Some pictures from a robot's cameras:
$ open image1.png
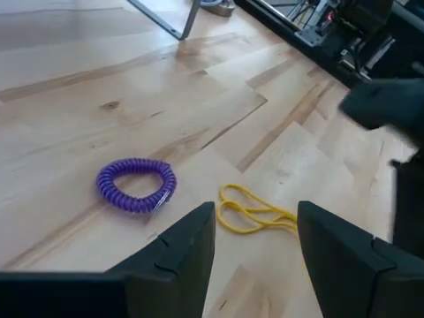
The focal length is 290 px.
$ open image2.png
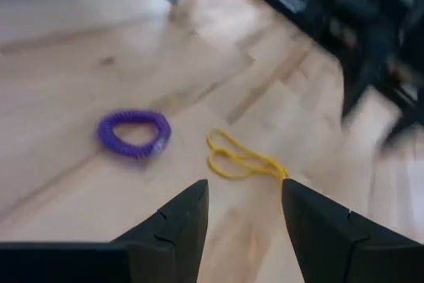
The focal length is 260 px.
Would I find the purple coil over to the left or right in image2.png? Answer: left
